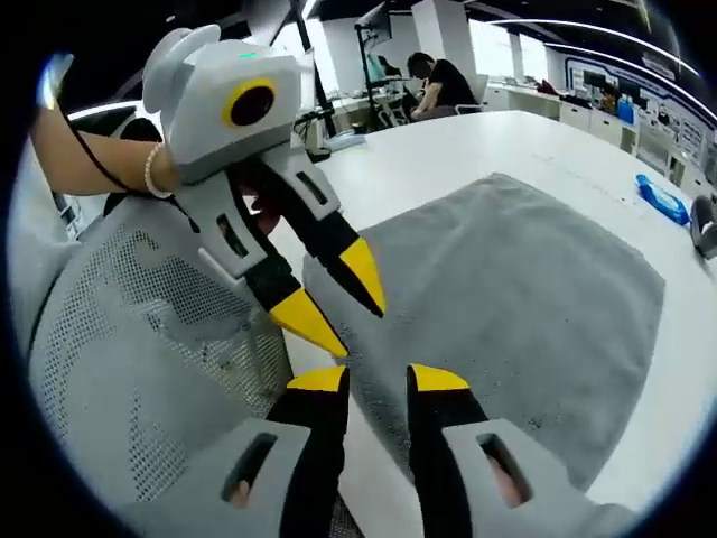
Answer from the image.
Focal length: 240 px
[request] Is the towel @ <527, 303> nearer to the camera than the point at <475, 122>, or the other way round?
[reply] Pretty sure it's the towel @ <527, 303>.
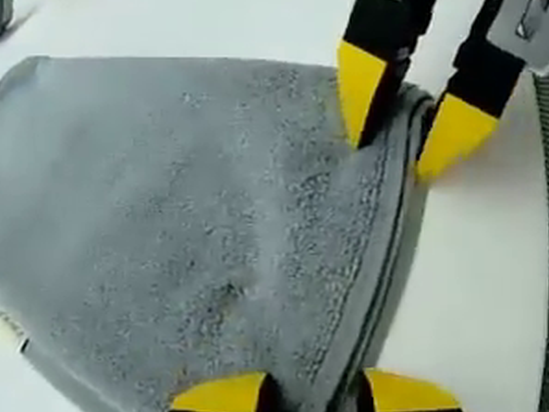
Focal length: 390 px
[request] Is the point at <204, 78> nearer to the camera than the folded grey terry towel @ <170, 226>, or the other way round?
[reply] Pretty sure it's the folded grey terry towel @ <170, 226>.
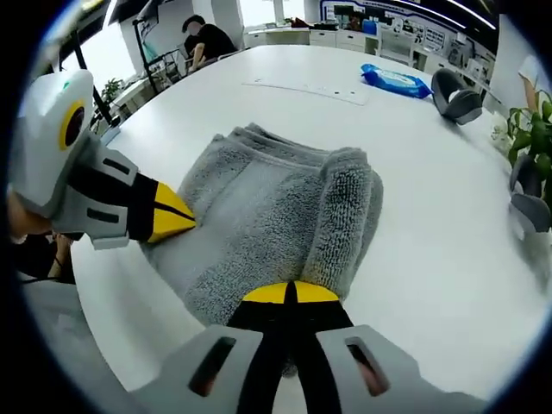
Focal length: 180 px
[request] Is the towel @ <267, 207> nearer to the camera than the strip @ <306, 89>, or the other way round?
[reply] Pretty sure it's the towel.
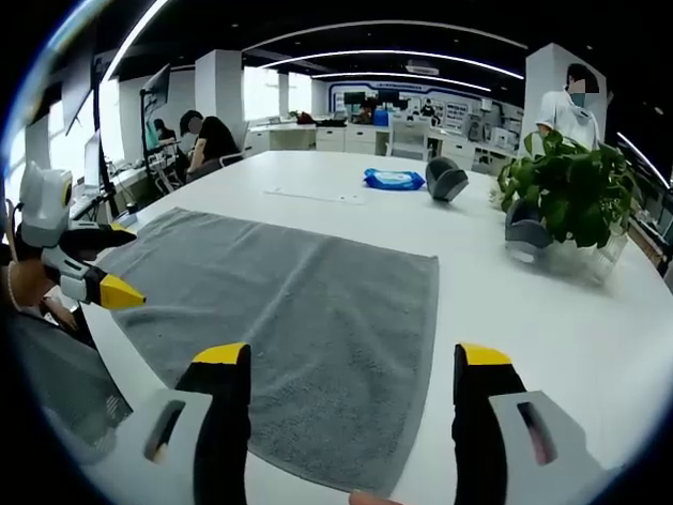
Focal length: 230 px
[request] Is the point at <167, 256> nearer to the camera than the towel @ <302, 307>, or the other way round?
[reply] Pretty sure it's the towel @ <302, 307>.
